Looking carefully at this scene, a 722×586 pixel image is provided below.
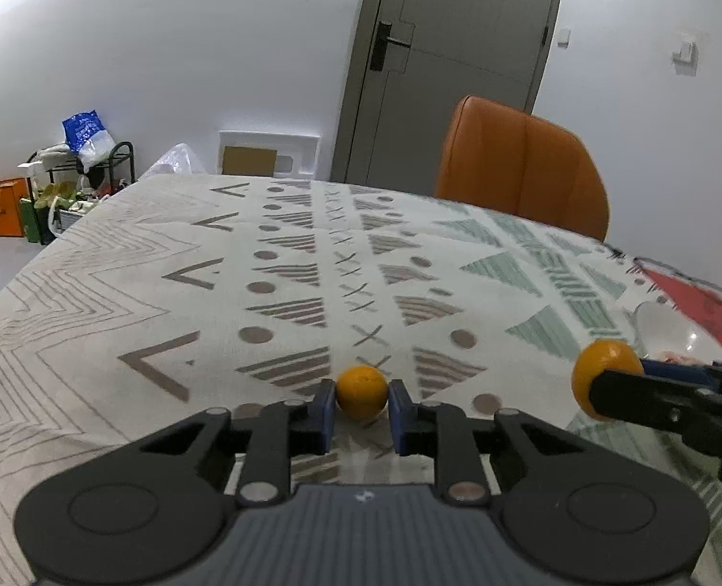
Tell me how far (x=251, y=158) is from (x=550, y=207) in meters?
1.220

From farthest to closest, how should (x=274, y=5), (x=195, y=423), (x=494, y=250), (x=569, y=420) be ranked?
(x=274, y=5), (x=494, y=250), (x=569, y=420), (x=195, y=423)

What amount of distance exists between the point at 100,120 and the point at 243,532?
6.357 feet

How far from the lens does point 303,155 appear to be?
4.839 feet

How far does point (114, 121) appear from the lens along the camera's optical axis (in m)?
1.248

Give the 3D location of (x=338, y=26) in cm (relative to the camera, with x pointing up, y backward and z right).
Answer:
(111.0, -116.7, -9.4)

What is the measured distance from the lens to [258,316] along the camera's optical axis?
19.9cm

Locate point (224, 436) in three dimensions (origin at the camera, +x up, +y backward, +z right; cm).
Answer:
(-3.8, -8.4, -3.6)

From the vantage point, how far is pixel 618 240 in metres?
0.942

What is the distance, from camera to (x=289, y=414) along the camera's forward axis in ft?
0.312

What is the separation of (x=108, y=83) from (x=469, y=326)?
1859 millimetres

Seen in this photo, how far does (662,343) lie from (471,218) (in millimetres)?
259

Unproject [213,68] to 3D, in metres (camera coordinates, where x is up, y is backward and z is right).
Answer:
(0.971, -1.210, -0.633)

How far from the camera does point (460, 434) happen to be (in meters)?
0.082

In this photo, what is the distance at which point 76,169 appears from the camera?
4.029ft

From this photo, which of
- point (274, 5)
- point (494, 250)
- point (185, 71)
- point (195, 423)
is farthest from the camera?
point (185, 71)

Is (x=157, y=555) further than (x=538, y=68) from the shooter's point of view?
No

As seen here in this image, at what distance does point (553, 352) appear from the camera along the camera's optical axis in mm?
224

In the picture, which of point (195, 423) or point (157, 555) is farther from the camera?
point (195, 423)

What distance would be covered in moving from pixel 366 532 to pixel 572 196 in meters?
0.851

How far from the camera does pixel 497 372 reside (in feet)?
0.653

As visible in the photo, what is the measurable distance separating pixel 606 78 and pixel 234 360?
4.853ft

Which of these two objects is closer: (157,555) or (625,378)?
(157,555)
